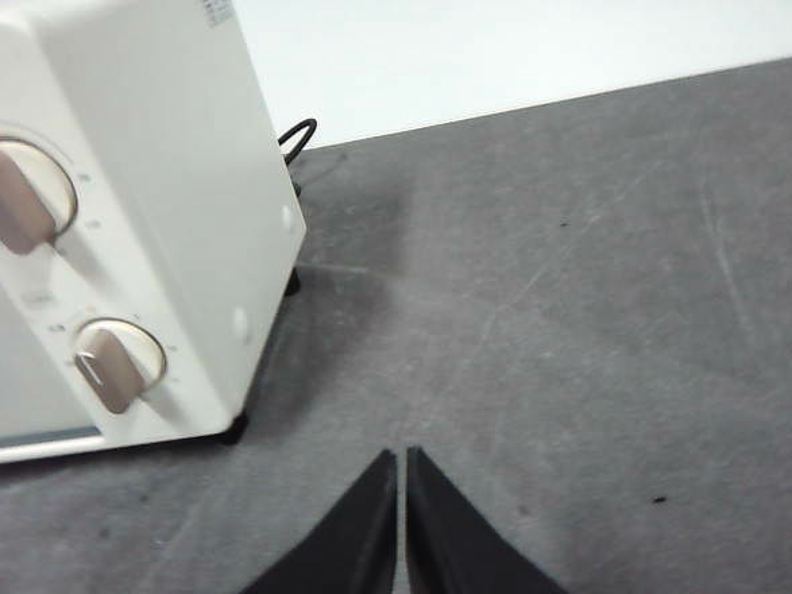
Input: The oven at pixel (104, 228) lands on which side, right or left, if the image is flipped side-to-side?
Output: Right
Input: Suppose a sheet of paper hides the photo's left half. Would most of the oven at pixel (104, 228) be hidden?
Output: Yes
